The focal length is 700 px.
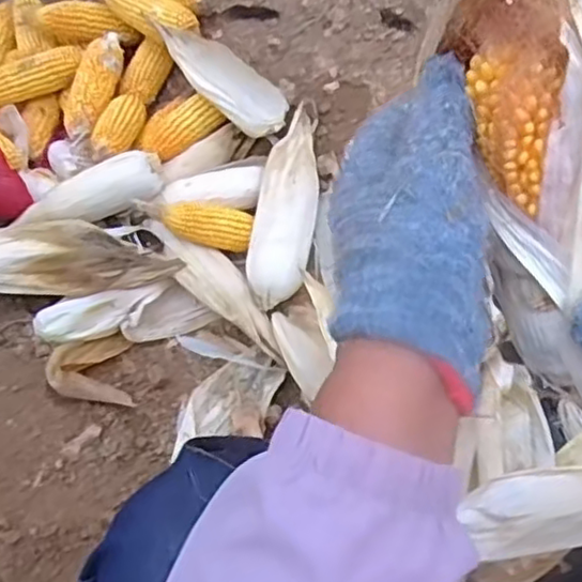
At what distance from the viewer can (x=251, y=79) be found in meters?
0.900

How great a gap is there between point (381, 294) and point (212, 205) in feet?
2.048

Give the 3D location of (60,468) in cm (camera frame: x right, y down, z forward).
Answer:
(-25.0, 19.2, 75.1)

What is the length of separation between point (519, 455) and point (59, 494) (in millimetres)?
469

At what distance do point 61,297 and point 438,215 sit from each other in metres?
0.657

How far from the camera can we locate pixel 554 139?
0.925 ft

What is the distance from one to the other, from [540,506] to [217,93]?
598mm

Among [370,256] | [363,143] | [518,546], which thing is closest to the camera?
[370,256]

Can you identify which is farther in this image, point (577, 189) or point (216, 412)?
point (216, 412)

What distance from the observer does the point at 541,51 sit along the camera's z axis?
277 millimetres

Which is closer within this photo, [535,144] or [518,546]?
[535,144]

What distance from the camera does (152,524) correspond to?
0.328m

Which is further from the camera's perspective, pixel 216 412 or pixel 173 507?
pixel 216 412

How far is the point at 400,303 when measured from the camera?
0.266 meters

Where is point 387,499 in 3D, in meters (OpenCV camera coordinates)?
(0.035, 0.075, 0.252)

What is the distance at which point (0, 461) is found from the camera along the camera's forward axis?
0.741 metres

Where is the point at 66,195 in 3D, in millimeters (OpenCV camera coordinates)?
(-276, -118, 853)

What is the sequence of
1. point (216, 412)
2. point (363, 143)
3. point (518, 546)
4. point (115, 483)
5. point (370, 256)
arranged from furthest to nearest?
point (216, 412) > point (115, 483) > point (518, 546) > point (363, 143) > point (370, 256)

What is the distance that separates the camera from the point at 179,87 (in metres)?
1.037

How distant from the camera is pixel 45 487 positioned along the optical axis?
736 mm

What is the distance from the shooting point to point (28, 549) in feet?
2.247

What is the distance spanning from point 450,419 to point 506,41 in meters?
0.152

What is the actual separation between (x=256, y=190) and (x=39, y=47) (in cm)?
42.1
